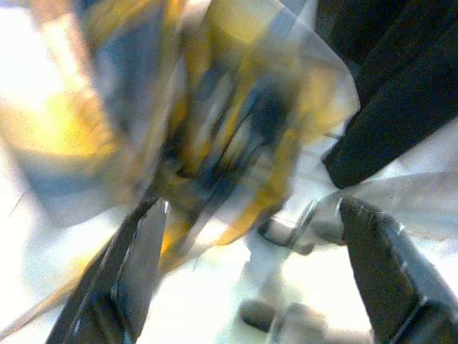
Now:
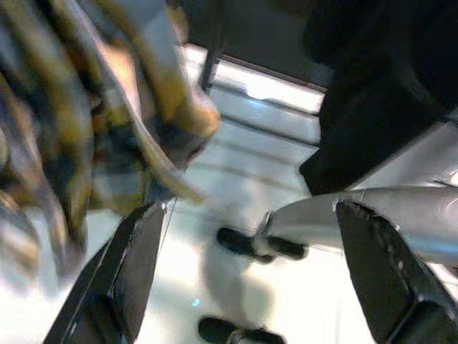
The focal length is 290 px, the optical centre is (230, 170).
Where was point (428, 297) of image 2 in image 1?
on the gripper
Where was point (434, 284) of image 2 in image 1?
on the gripper
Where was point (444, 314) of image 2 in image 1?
on the gripper
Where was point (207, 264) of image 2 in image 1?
[250, 253]
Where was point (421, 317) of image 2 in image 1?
on the gripper
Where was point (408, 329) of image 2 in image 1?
on the gripper
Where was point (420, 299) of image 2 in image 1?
on the gripper
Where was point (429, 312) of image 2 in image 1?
on the gripper
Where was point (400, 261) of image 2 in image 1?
on the gripper
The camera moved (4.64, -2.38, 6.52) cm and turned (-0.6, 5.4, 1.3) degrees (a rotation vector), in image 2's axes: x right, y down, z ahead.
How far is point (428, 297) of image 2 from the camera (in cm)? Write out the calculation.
Same point in image 1: it moves with the camera, so can't triangulate
Estimated depth: about 6.6 cm
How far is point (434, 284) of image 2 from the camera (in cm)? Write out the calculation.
Same point in image 1: it moves with the camera, so can't triangulate
Estimated depth: about 6.9 cm
